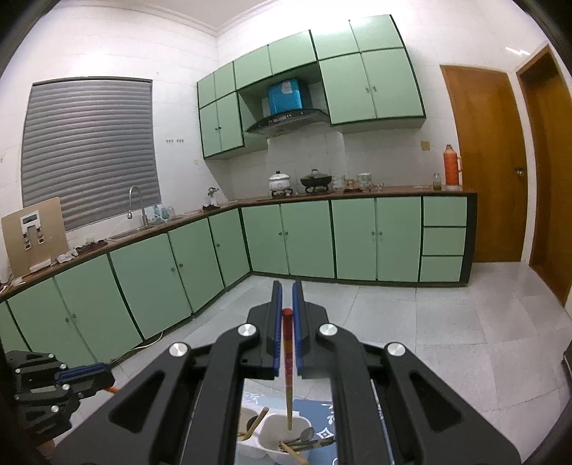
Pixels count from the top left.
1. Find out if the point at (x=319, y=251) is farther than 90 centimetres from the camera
Yep.
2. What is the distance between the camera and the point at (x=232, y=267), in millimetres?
2080 millimetres.
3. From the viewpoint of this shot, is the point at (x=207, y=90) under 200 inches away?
Yep.
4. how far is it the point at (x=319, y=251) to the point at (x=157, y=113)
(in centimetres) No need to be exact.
217 centimetres.
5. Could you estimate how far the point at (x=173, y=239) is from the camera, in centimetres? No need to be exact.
147 centimetres.
